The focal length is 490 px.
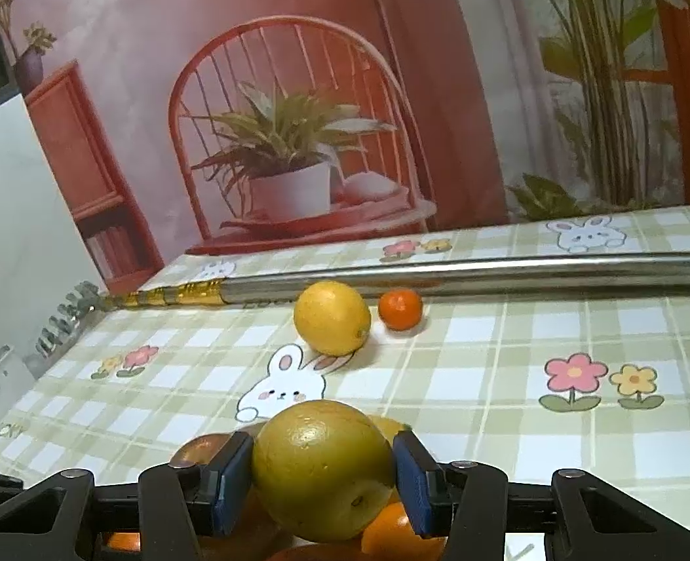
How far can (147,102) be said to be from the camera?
77.3 cm

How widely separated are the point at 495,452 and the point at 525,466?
21mm

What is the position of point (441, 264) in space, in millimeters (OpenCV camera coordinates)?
(81, -14, 407)

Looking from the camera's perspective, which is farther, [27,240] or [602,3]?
[27,240]

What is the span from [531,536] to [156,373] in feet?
1.197

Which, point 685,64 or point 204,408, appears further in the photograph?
point 685,64

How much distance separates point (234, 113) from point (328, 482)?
73.0cm

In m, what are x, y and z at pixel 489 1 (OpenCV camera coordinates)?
(0.198, -0.383, 0.569)

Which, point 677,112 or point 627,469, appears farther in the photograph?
point 677,112

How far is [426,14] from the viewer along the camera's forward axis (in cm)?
60.3

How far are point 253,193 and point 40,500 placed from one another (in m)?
0.778

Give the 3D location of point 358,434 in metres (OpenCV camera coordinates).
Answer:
(0.004, 0.041, 0.127)

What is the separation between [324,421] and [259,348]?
311 millimetres

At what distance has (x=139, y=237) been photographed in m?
0.917

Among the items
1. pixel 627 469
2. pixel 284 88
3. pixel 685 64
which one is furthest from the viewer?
pixel 284 88

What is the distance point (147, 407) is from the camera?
1.281 ft

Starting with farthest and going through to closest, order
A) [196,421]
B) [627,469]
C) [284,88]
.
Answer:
1. [284,88]
2. [196,421]
3. [627,469]

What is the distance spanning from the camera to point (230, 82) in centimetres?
72.5

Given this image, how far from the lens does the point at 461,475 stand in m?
0.095

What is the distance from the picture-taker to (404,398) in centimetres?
31.5

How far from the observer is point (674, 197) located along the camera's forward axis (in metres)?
0.599

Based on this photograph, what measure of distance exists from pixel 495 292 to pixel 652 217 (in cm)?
22.0

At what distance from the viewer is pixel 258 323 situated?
1.551 feet
